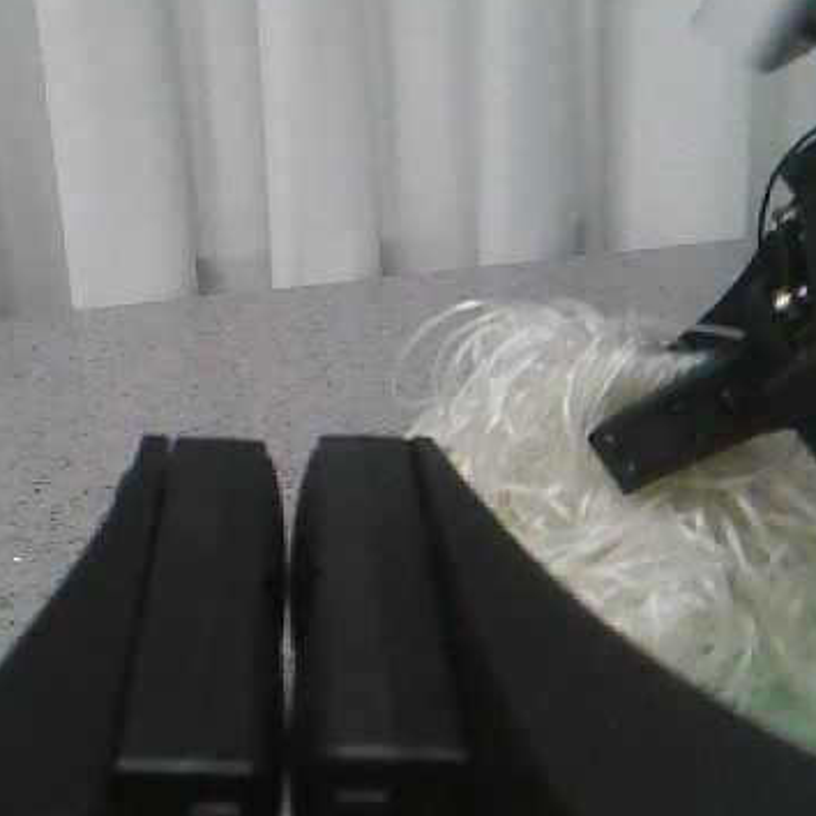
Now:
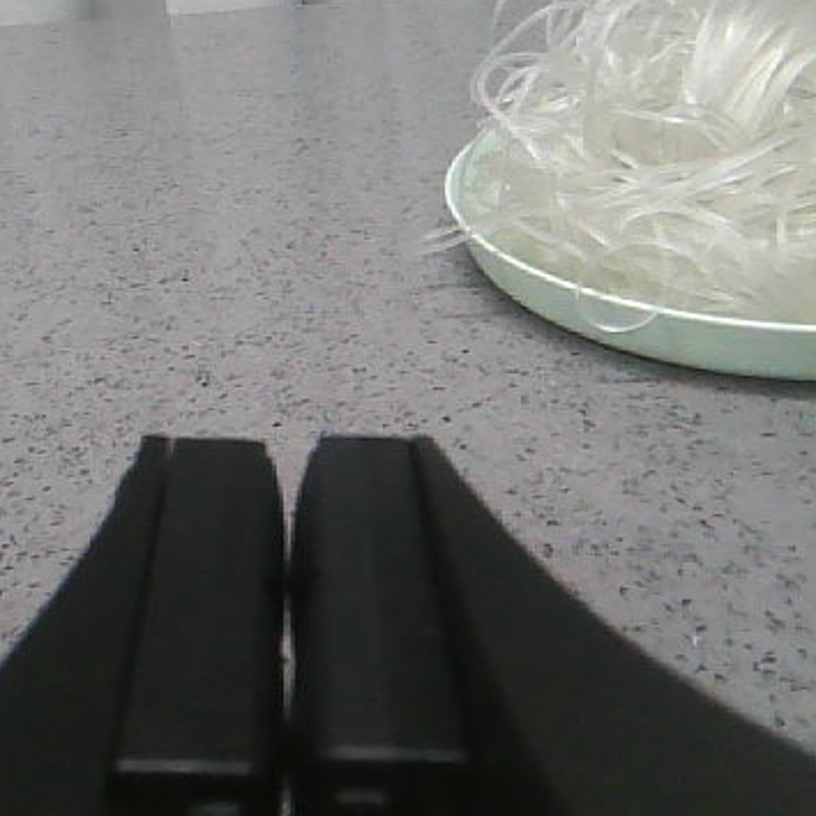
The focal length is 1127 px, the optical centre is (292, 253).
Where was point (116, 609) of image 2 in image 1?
on the gripper
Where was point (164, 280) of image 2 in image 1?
hidden
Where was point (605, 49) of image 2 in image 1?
hidden
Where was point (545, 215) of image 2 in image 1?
hidden
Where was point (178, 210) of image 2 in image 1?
hidden
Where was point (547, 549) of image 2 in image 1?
out of view
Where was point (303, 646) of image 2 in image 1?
on the gripper
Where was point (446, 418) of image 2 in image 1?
out of view
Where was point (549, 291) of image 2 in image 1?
hidden
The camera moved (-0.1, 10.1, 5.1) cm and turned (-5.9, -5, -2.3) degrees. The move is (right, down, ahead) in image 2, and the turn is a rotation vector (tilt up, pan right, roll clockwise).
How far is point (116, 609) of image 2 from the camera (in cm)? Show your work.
Match in image 1: it moves with the camera, so can't triangulate
Depth: about 8.4 cm
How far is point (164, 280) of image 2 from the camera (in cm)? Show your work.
Match in image 1: hidden, so can't triangulate
Depth: about 35.6 cm
